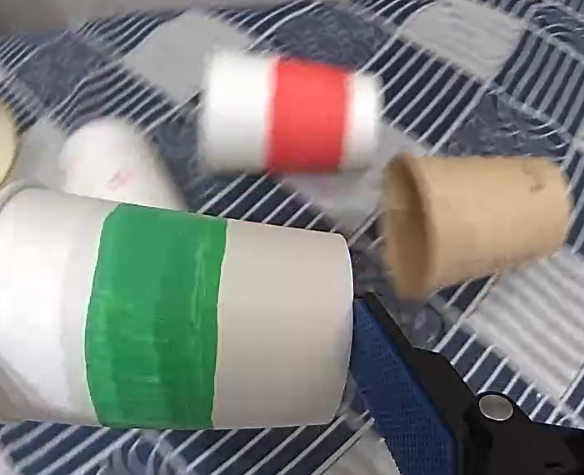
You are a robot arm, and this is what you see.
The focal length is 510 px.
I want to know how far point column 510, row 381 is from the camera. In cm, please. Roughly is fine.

24 centimetres

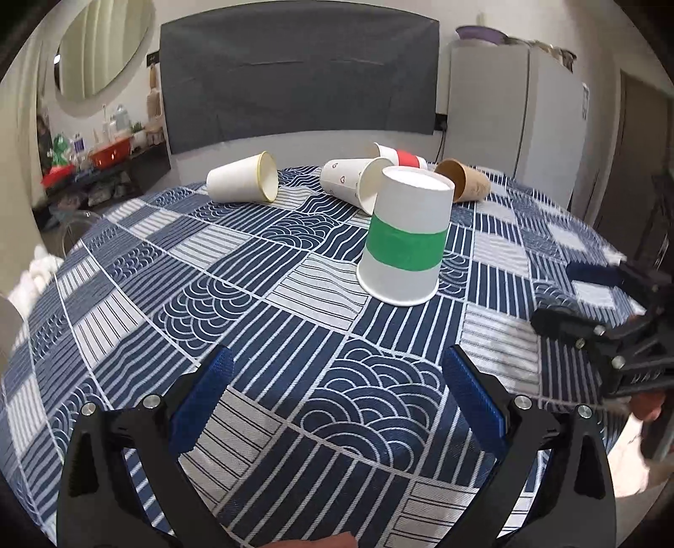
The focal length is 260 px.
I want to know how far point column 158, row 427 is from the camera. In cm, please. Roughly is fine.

5 centimetres

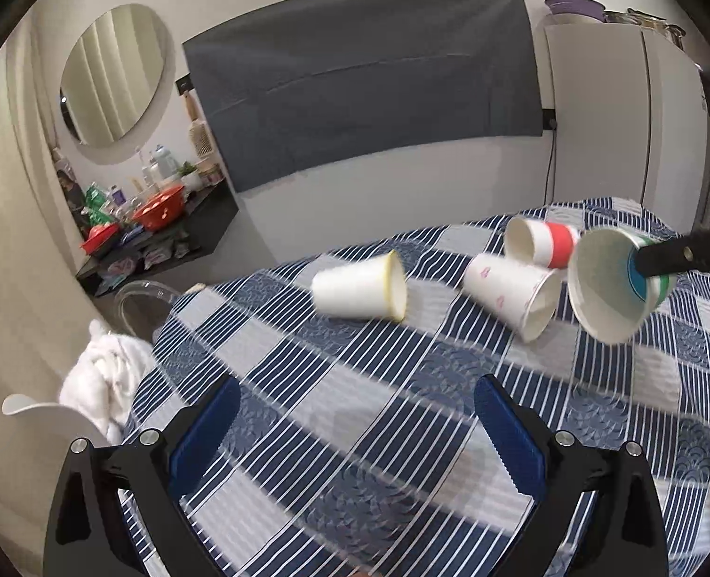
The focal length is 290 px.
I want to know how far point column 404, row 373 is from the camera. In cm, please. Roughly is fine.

26 centimetres

